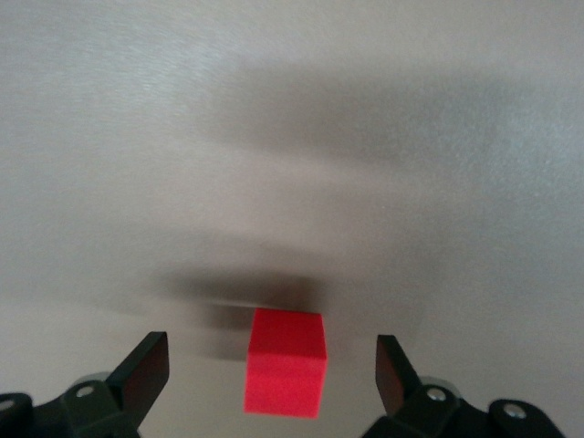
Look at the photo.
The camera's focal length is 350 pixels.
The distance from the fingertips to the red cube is 0.6 in.
